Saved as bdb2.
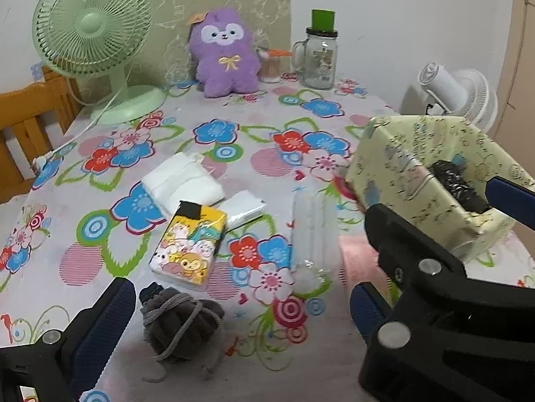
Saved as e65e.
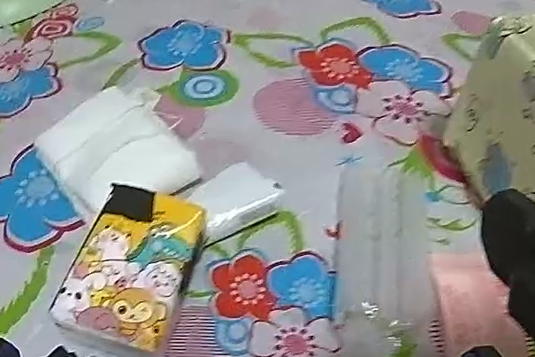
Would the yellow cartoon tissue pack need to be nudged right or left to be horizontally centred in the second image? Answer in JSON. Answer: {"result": "right"}
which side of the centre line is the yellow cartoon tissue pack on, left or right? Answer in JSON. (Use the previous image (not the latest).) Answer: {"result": "left"}
